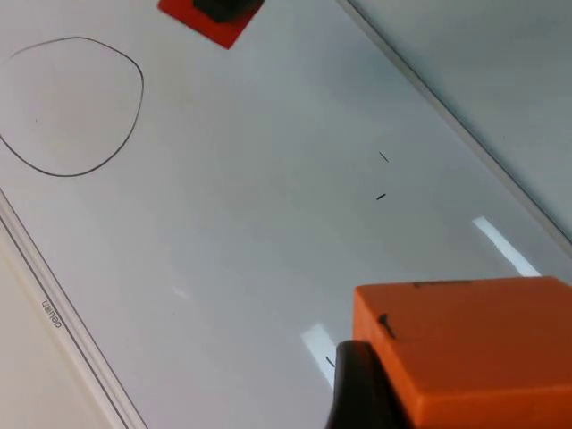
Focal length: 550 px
### Roughly how far is point 24,346 from point 476,360 in the actual scene?
~13.8 inches

### Estimate the distance from the camera to point 24,346.
Around 14.6 inches.

### Is point 79,131 in front of point 381,111, as seen from the camera? Return a boolean.
true

### How far away does point 504,256 sit from the point where this was shot?
About 18.4 inches from the camera.

